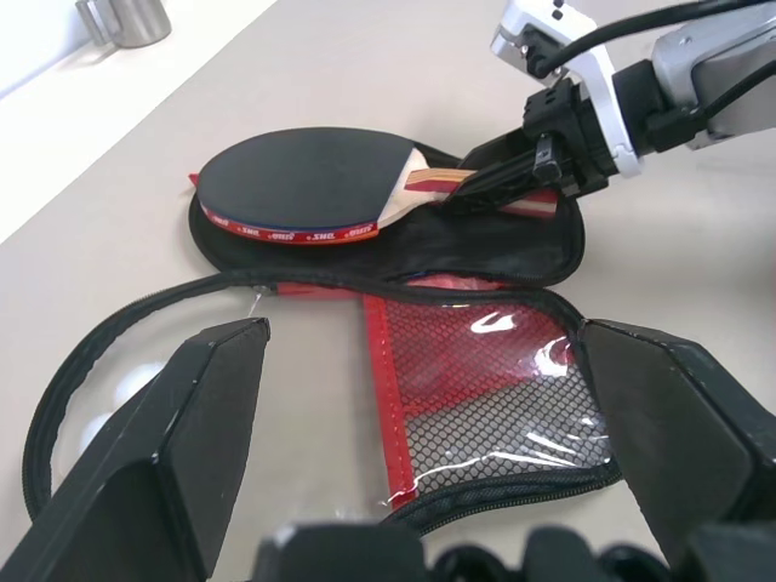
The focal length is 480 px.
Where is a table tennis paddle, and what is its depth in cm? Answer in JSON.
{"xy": [311, 184], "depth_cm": 30.5}
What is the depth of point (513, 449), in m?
0.205
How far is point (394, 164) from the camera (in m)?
0.320
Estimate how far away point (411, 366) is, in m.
0.236
